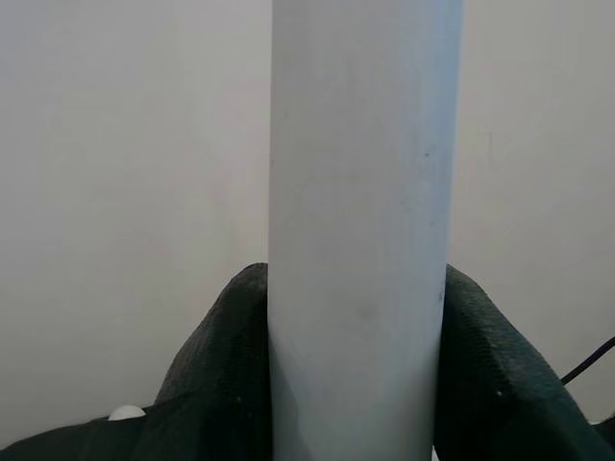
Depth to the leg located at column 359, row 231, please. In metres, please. roughly 0.061 m
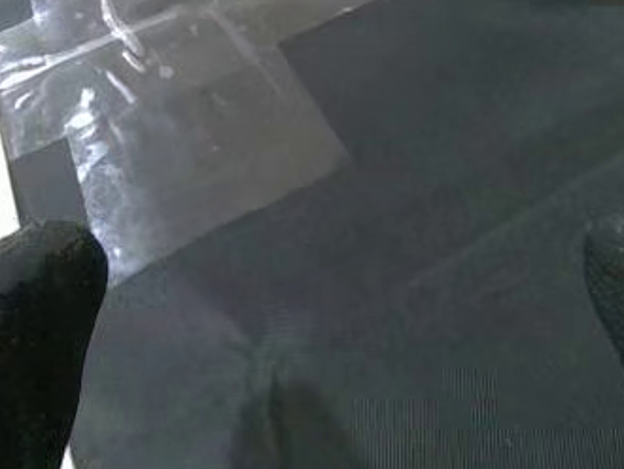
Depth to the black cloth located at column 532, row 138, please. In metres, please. roughly 0.154 m
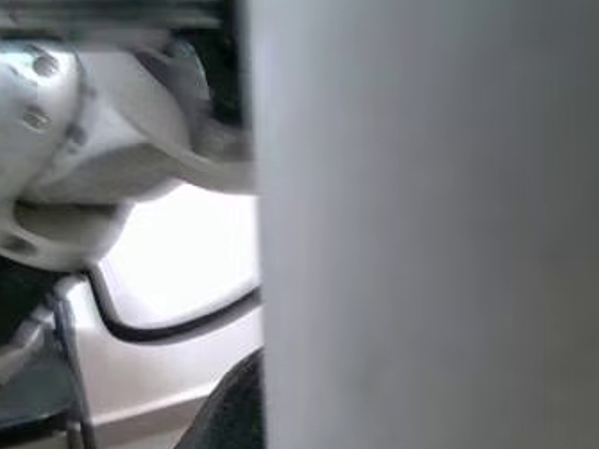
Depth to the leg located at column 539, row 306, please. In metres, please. roughly 0.043 m
